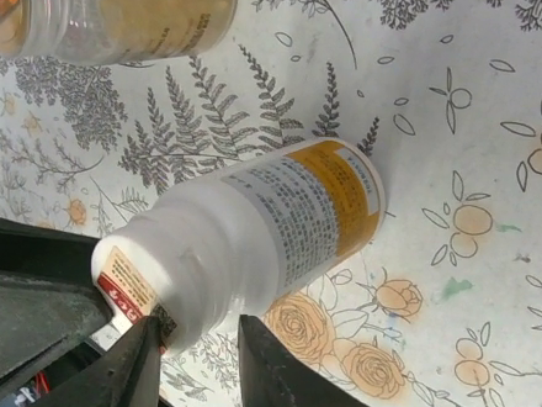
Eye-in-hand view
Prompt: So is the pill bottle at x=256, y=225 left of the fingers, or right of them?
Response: right

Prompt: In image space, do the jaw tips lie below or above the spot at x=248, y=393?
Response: above

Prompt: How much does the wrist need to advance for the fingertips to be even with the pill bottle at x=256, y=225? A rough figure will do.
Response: 3 centimeters

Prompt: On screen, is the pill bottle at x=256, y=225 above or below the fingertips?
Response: above

